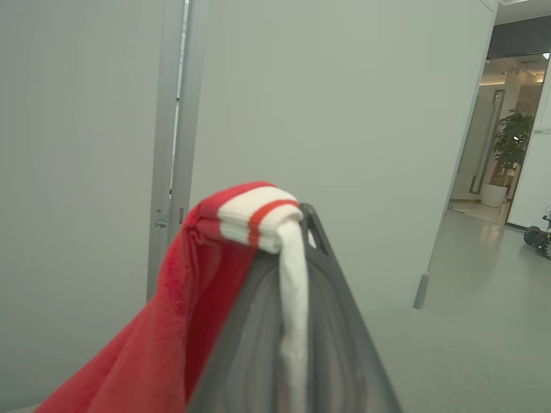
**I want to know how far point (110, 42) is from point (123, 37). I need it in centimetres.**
1.9 cm

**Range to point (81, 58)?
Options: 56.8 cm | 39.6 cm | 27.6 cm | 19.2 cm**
39.6 cm

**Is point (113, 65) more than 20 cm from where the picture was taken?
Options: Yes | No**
Yes

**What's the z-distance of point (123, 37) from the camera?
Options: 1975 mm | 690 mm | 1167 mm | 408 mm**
408 mm

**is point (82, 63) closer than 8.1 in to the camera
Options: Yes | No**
No

